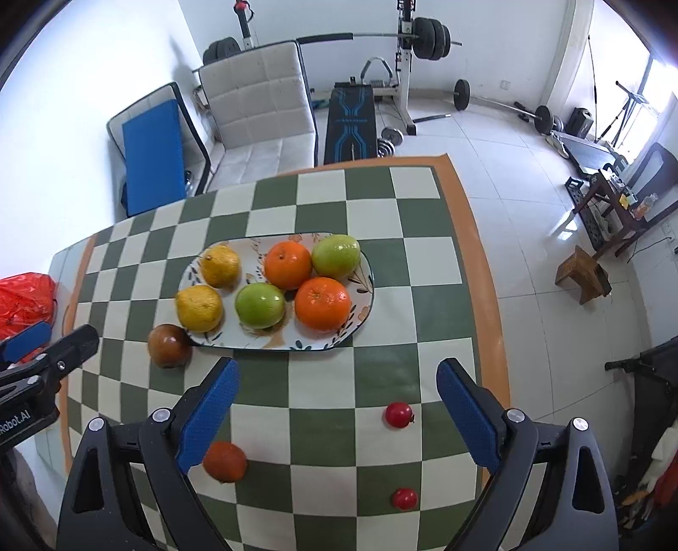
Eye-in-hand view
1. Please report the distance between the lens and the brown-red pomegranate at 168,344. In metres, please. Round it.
0.28 metres.
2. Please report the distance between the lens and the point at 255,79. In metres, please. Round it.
0.69 metres.
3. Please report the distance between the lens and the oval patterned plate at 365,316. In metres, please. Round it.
0.29 metres.
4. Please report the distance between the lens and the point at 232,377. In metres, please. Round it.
0.10 metres.
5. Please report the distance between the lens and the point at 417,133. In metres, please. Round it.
1.49 metres.
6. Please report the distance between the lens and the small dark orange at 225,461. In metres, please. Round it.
0.23 metres.
